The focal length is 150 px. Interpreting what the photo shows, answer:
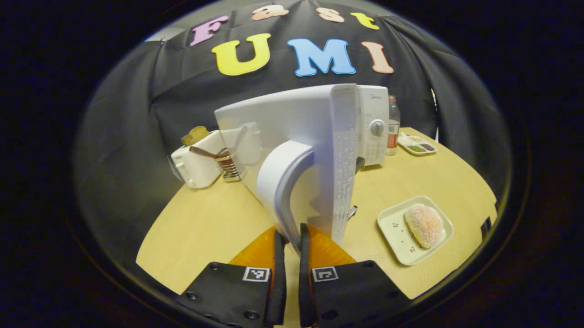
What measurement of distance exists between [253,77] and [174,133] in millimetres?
630

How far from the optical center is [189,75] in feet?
1.746

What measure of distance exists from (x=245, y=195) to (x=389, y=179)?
1.345ft

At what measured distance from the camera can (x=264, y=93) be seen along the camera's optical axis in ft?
2.254

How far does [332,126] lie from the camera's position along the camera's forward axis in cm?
7.5

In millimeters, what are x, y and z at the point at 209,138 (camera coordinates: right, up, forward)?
(-312, 119, 480)

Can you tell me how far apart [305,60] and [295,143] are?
813mm

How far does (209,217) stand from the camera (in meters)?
0.320

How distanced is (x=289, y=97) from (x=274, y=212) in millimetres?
89

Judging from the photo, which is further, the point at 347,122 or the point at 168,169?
the point at 168,169

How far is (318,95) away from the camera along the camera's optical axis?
72 millimetres

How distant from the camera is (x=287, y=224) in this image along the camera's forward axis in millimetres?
97

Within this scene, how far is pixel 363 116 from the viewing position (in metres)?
0.301

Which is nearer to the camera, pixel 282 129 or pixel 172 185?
pixel 282 129

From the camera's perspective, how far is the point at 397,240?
18.3 cm

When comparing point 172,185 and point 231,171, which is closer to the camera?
point 231,171

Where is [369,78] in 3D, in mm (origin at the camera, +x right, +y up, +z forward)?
(472, 606, 633)

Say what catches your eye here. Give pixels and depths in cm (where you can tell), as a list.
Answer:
- pink-coated bun (424, 226)
- microwave oven (371, 125): 31.2 cm
